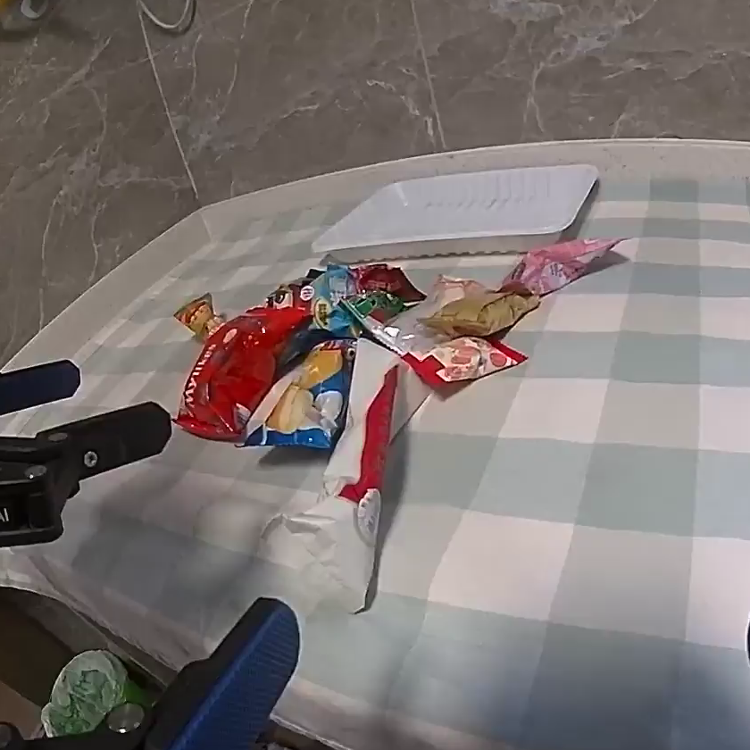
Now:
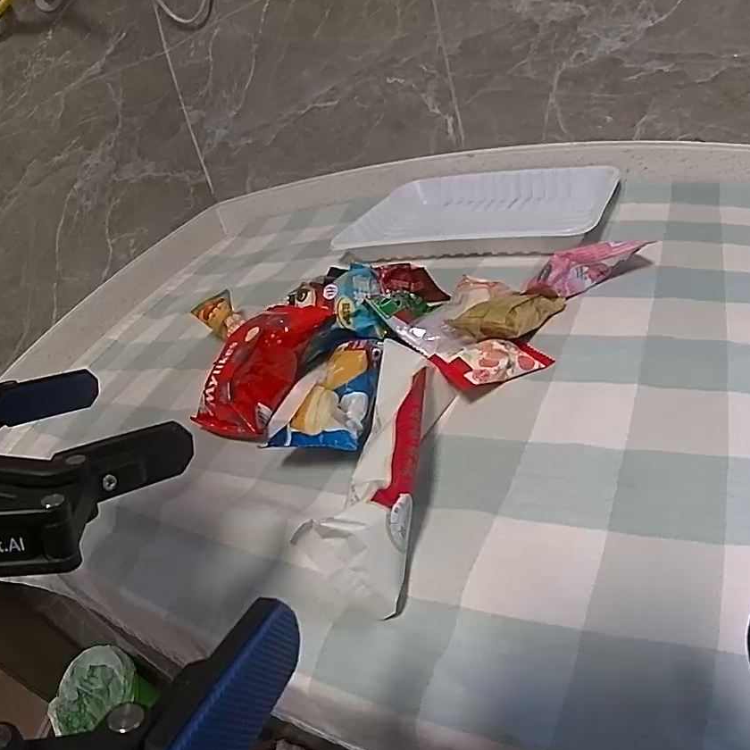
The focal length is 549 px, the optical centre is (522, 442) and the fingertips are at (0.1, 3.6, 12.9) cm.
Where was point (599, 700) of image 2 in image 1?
[567, 691]
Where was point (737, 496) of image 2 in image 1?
[707, 488]
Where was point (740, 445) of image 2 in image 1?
[711, 438]
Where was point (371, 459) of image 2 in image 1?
[343, 456]
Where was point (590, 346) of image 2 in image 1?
[563, 343]
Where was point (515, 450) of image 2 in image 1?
[486, 445]
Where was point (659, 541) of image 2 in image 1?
[627, 533]
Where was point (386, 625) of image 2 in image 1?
[358, 619]
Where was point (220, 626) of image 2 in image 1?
[202, 623]
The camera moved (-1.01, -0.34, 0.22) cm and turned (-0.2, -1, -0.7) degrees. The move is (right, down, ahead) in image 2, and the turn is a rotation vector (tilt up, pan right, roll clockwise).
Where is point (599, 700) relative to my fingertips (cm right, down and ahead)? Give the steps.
Match in image 1: (567, 691)
Lens distortion: too large to triangulate
Depth ≈ 18.4 cm
Right of the camera ≈ 2.8 cm
Down from the camera ≈ 9.5 cm
Offset = (right, down, depth) - fingertips = (2.8, 9.5, 18.4) - (0.1, 3.6, 12.9) = (2.7, 5.9, 5.5) cm
Would the fingertips close on that exact spot? no
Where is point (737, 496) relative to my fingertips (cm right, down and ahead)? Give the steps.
Match in image 1: (707, 488)
Lens distortion: too large to triangulate
Depth ≈ 24.3 cm
Right of the camera ≈ 10.1 cm
Down from the camera ≈ 2.6 cm
Offset = (right, down, depth) - fingertips = (10.1, 2.6, 24.3) - (0.1, 3.6, 12.9) = (10.0, -1.0, 11.4) cm
Would the fingertips close on that exact spot? no
